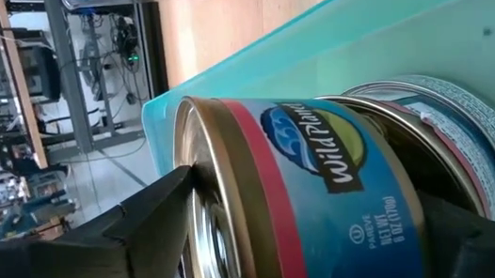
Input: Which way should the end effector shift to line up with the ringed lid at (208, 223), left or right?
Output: The ringed lid at (208, 223)? left.
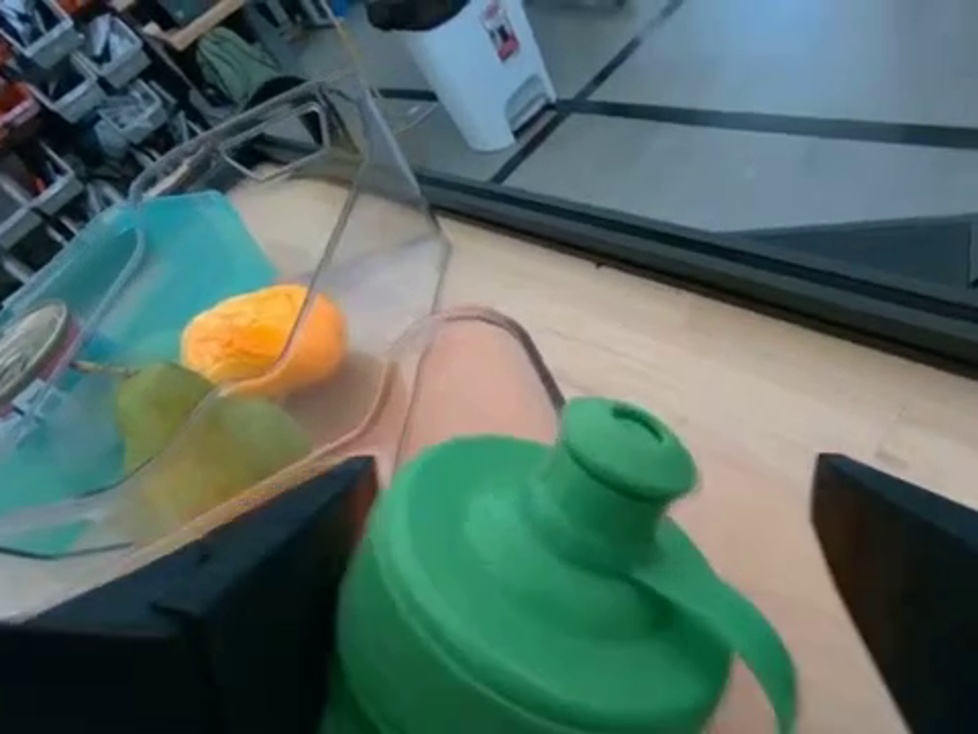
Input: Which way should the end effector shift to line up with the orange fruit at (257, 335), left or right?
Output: The orange fruit at (257, 335)? left.
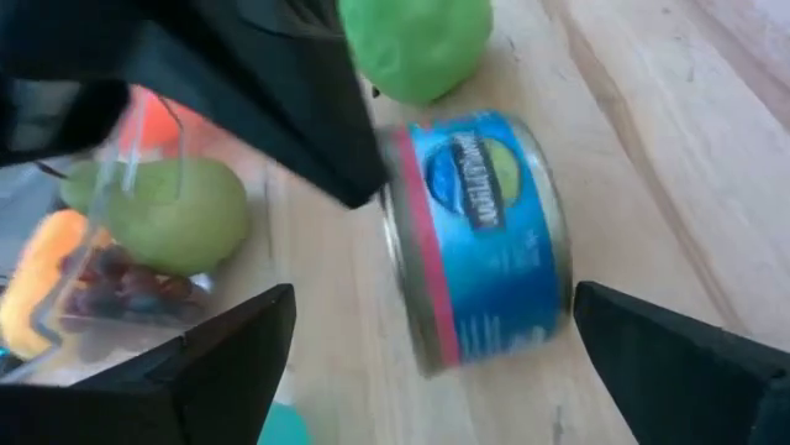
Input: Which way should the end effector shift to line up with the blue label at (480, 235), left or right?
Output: The blue label at (480, 235)? right.
